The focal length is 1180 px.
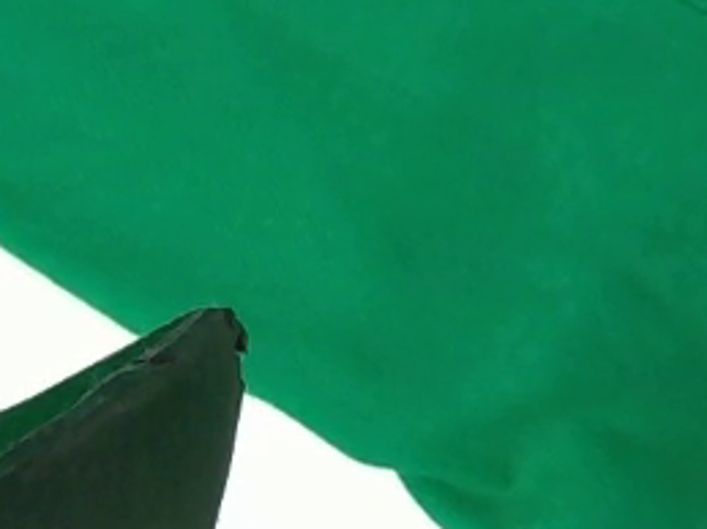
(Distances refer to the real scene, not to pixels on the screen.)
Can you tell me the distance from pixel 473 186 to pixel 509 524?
6.8cm

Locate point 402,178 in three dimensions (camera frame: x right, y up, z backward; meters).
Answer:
(0.011, 0.018, -0.249)

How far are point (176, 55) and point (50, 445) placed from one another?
178 mm

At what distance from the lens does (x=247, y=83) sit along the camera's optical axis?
0.867ft

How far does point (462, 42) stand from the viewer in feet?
0.80

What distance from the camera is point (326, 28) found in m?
0.26

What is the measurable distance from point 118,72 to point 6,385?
0.07 meters

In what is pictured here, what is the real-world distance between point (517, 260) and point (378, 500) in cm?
5.7

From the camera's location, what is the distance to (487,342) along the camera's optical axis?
0.24m

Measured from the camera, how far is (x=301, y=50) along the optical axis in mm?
260

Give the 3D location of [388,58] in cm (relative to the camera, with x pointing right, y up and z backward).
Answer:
(0.8, 4.4, -25.1)

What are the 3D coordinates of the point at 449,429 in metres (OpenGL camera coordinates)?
(0.020, -0.033, -0.241)

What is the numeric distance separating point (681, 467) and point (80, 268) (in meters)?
0.14

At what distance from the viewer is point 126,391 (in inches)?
4.74

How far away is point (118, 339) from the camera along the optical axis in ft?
0.90

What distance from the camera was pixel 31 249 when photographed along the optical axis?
0.28 meters

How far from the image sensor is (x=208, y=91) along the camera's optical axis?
0.27m
